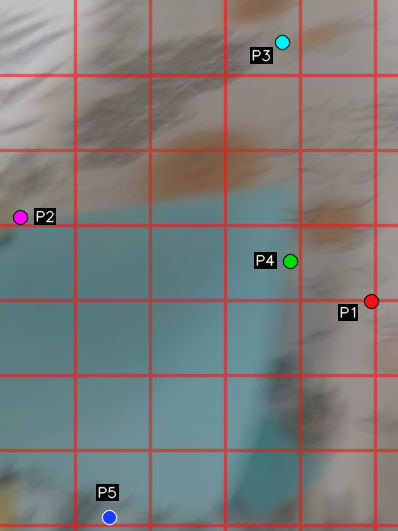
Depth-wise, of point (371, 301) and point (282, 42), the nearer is point (371, 301).
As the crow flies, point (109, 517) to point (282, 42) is 19 cm.
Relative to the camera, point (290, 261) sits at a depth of 19 cm.
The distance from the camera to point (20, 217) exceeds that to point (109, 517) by 9 cm.
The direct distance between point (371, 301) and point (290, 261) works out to 3 cm.
